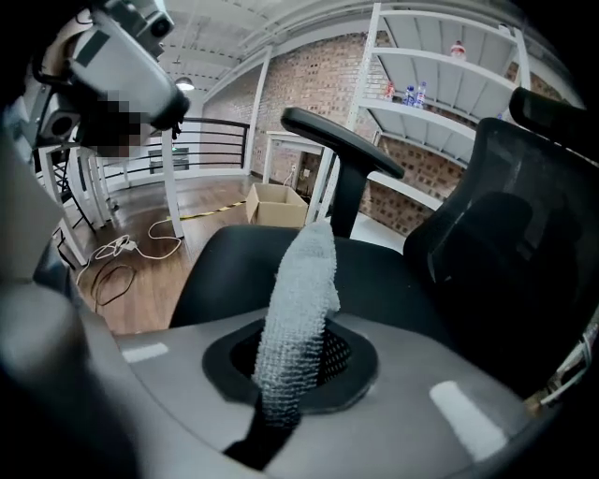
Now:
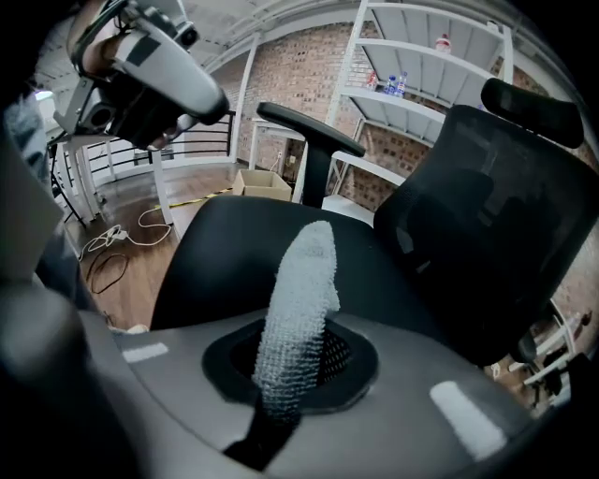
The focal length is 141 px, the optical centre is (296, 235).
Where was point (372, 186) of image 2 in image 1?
[389, 201]
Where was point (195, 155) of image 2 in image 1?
[209, 167]
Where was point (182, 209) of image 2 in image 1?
[194, 221]
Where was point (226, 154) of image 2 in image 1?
[240, 167]
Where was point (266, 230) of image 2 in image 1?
hidden
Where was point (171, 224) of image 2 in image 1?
[182, 238]
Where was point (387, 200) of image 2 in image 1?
[419, 224]
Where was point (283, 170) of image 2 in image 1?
[296, 184]
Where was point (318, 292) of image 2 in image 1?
on the gripper
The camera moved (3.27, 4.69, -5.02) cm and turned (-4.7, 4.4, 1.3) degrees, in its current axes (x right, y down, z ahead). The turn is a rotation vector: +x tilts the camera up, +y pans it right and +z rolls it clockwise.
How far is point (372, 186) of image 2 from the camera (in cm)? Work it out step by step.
In image 1: (389, 201)
Lens distortion: too large to triangulate
Depth ≈ 129.2 cm
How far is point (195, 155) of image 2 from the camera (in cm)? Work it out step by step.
In image 1: (209, 167)
Lens distortion: too large to triangulate
Depth ≈ 205.7 cm
